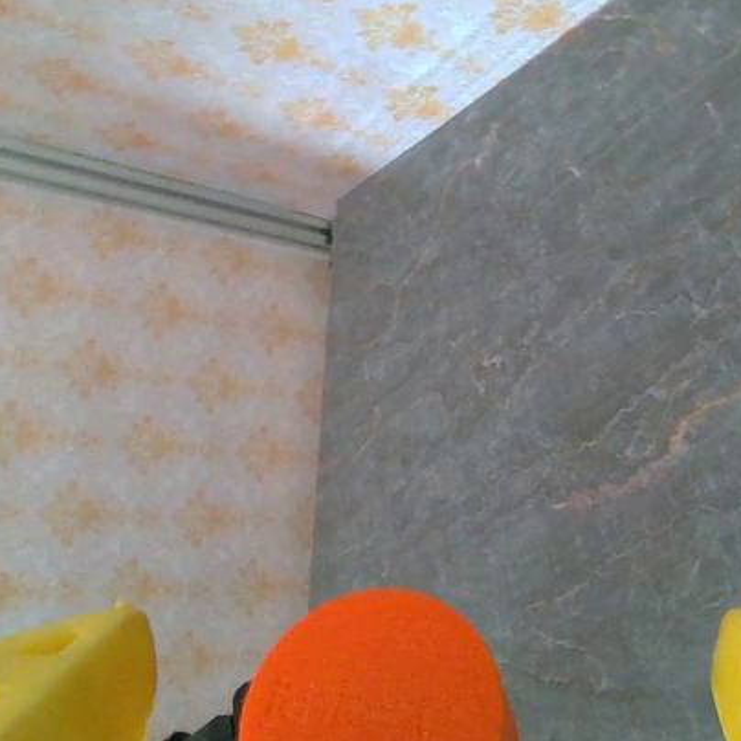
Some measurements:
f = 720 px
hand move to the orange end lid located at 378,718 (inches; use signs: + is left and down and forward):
(0.4, 1.6, 0.8)
